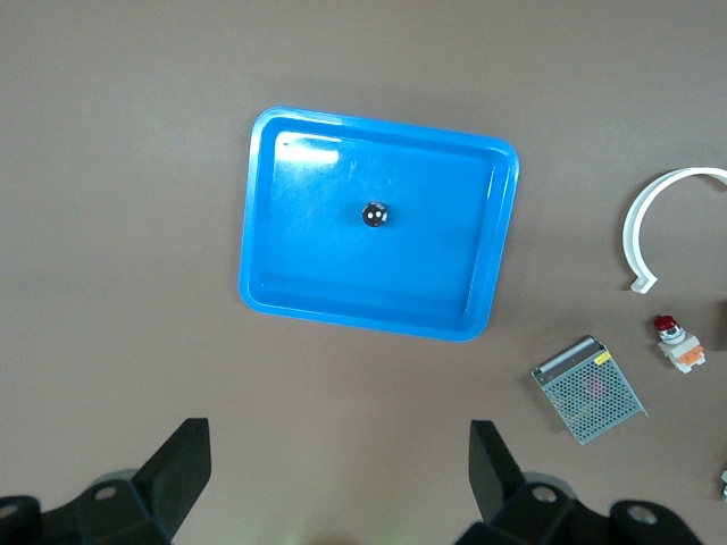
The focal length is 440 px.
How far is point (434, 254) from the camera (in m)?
0.596
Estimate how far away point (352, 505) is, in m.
0.686
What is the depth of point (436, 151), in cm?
56.6
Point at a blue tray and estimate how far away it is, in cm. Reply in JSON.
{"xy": [324, 260], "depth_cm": 60.0}
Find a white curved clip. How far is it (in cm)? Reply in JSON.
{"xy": [632, 226], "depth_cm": 56.6}
